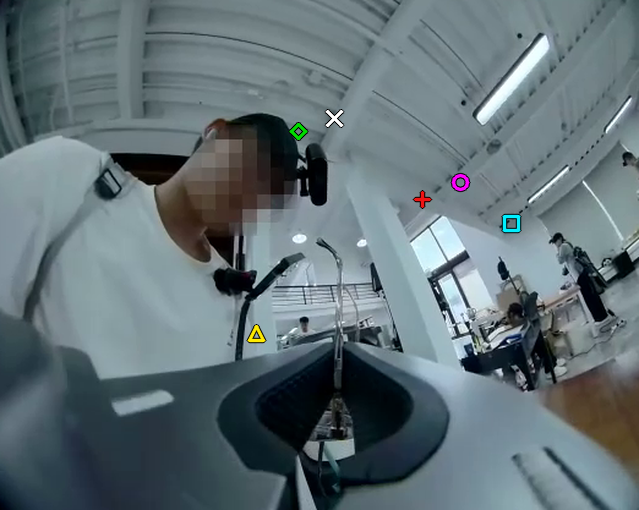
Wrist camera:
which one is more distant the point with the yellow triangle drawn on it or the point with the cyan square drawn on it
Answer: point with the cyan square drawn on it
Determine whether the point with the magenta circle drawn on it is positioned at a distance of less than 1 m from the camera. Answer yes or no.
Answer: No.
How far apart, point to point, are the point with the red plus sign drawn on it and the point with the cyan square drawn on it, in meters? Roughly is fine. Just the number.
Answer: 4.1
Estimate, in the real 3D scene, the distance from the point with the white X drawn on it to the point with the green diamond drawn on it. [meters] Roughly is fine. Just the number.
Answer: 0.4
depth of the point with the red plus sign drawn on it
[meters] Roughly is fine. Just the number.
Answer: 2.1
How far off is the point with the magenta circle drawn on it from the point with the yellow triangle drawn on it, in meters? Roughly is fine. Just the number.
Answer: 2.9
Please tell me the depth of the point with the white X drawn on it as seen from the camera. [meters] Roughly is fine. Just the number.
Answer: 1.4
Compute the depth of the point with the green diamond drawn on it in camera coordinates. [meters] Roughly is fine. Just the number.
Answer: 1.5
